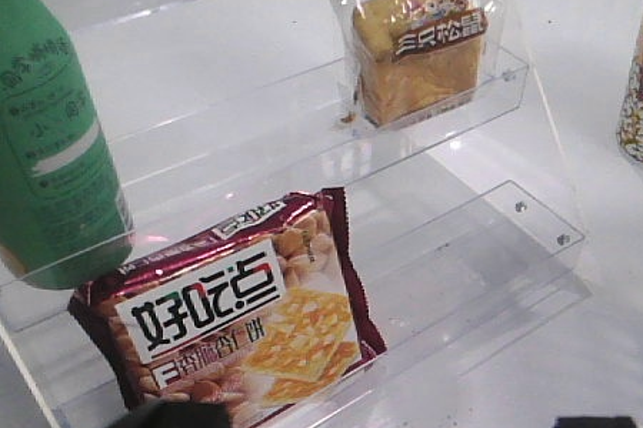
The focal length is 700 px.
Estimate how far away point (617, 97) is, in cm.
66.8
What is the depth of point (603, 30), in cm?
75.1
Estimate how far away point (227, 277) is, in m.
0.346
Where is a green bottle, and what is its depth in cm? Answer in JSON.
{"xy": [26, 154], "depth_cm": 29.6}
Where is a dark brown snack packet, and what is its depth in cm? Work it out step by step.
Pixel: (246, 318)
Endpoints: (117, 377), (355, 272)
Apparent size = √((355 - 117)² + (377 - 272)²) = 260 px
True size ≈ 13.5 cm
Depth = focal length × true size / apparent size = 700 × 13.5 / 260 = 36.3 cm
